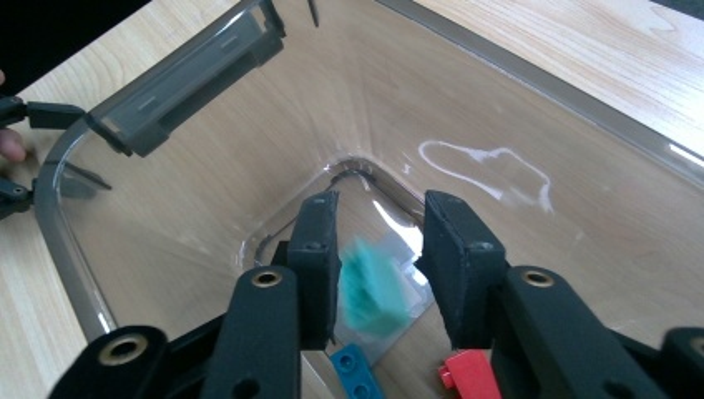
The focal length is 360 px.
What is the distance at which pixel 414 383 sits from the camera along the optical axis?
0.200 m

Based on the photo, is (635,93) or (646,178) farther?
(635,93)

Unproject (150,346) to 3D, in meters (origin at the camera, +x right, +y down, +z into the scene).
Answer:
(-0.033, 0.024, 0.058)

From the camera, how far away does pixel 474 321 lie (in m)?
0.074

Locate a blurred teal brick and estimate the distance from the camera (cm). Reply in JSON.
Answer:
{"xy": [371, 288], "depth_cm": 22.6}

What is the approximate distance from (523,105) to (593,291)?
0.458 ft

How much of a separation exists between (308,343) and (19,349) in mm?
295

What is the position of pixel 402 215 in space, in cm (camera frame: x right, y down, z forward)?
(3.5, 1.1, 24.3)

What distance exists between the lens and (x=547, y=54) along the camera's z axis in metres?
0.281

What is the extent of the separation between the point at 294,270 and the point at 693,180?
0.112 m

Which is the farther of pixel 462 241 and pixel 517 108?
pixel 517 108

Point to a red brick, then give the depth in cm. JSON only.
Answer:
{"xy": [469, 369], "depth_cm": 17.5}

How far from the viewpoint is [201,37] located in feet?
0.537

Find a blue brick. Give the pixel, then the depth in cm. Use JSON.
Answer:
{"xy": [356, 366], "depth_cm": 19.0}

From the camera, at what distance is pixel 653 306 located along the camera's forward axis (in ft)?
0.648

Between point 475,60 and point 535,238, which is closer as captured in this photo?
point 475,60

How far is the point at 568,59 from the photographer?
10.85 inches

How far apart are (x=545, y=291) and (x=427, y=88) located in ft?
0.403

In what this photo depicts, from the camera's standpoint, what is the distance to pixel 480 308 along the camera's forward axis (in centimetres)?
7.3

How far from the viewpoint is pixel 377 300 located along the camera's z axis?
0.222 m
